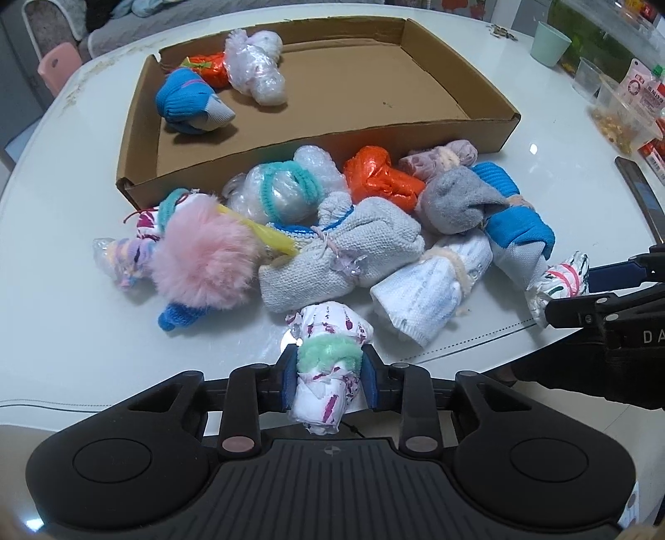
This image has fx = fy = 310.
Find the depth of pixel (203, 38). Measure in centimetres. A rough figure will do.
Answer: 24 cm
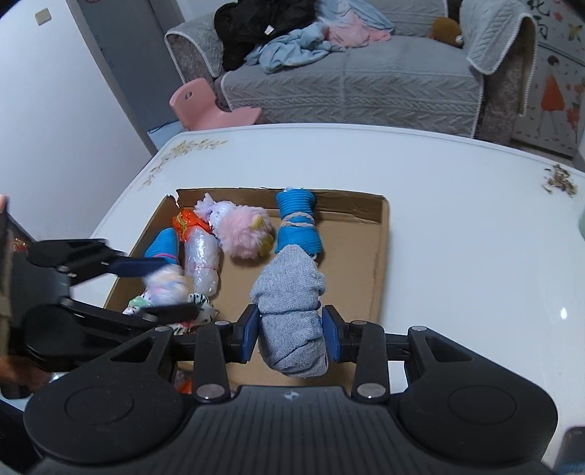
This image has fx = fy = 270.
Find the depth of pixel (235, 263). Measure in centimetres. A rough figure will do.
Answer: 31 cm
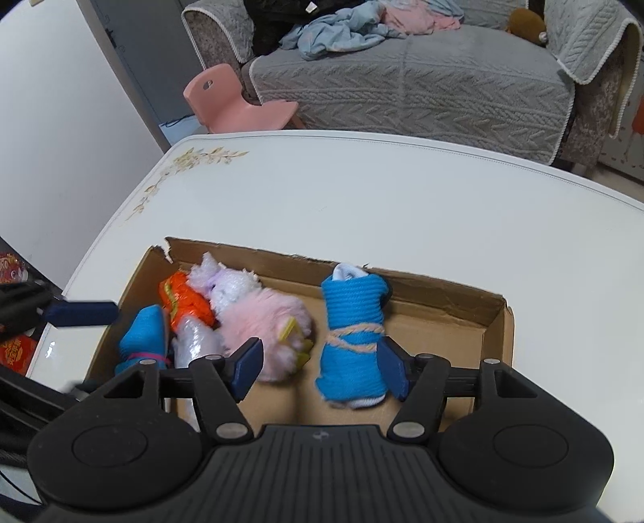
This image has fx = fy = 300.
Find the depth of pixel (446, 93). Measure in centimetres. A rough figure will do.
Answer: 70 cm
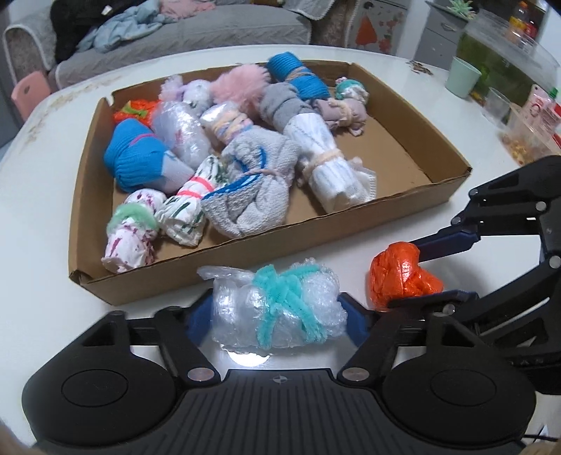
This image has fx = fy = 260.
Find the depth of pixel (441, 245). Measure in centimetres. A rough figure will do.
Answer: 14 cm
